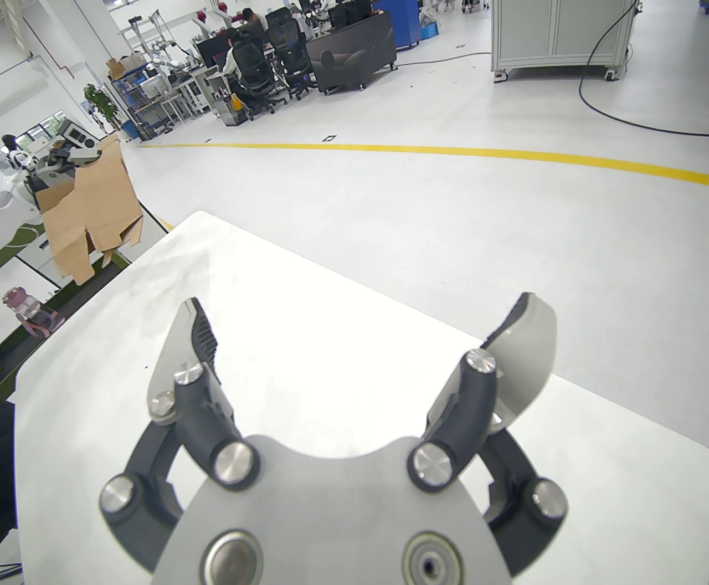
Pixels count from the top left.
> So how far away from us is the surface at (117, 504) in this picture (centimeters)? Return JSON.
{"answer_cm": 5.2}
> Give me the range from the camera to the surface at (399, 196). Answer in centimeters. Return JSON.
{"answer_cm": 157.8}
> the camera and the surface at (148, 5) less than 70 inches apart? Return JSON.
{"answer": false}
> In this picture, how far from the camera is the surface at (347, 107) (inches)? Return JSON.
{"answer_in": 116.5}
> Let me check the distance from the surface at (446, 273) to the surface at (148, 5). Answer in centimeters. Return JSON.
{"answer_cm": 633.7}
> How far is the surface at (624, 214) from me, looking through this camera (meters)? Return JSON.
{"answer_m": 1.026}
